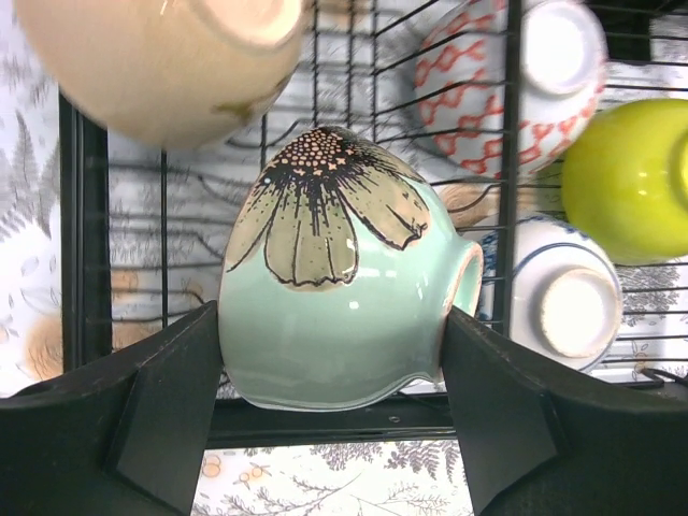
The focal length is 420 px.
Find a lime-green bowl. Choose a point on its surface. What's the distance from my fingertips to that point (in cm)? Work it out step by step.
Where the fingertips would meet: pixel (331, 313), depth ≈ 14.9 cm
Lime-green bowl: pixel (625, 174), depth ≈ 24.7 cm
Ahead = object depth - fingertip depth = 24.7 - 14.9 = 9.8 cm
Right of the fingertips ≈ 17.3 cm
Down from the fingertips ≈ -7.0 cm
Total distance = sqrt(ahead^2 + right^2 + down^2) = sqrt(9.8^2 + 17.3^2 + (-7.0)^2) = 21.1 cm
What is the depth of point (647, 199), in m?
0.241
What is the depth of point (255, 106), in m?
0.179
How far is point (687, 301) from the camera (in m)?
0.327
